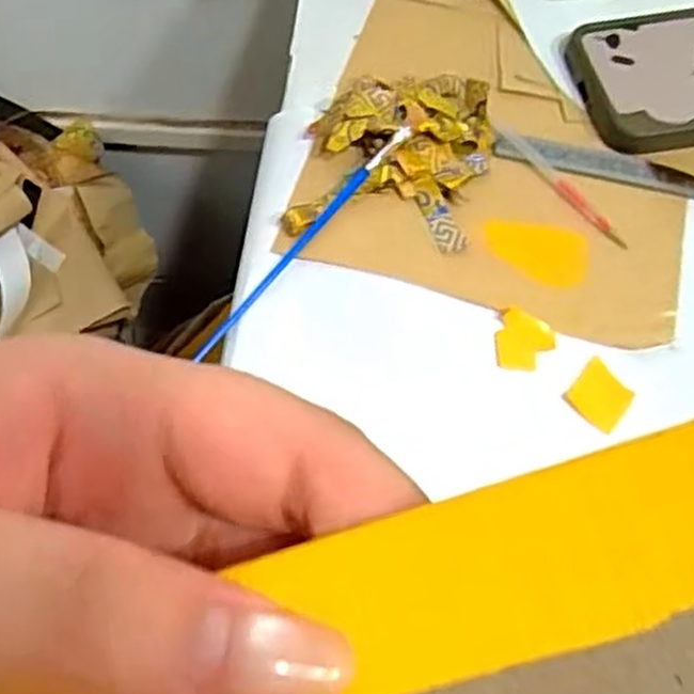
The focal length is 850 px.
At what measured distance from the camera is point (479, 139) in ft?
1.319

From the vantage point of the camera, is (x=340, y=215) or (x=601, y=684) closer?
(x=601, y=684)

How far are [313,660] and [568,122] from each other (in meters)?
0.351

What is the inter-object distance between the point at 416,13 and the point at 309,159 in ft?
0.412

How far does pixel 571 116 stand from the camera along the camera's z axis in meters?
0.414

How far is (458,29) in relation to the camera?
441mm

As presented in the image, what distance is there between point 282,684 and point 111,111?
2.604 feet

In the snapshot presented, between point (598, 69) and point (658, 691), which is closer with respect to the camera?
point (658, 691)

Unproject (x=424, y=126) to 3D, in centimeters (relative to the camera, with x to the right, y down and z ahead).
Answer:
(3.5, -10.3, 39.0)

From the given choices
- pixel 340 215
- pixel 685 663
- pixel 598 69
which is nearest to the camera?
pixel 685 663

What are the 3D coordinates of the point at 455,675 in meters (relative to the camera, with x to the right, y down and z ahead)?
(0.013, 0.039, 0.113)

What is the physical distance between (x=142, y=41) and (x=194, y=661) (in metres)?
0.743

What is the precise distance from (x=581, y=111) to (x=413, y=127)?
0.290 ft

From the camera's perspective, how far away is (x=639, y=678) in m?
0.106

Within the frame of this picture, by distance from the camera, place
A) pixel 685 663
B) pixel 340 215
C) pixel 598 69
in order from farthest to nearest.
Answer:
1. pixel 598 69
2. pixel 340 215
3. pixel 685 663

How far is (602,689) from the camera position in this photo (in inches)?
4.21

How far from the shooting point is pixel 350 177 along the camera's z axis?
0.377 metres

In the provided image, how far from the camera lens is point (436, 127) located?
392mm

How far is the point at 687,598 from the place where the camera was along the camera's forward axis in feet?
0.352

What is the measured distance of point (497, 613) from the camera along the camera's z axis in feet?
0.372

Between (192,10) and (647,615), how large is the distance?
2.358 ft

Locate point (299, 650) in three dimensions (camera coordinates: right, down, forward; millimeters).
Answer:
(-7, 38, 116)

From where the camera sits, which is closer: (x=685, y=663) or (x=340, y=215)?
(x=685, y=663)
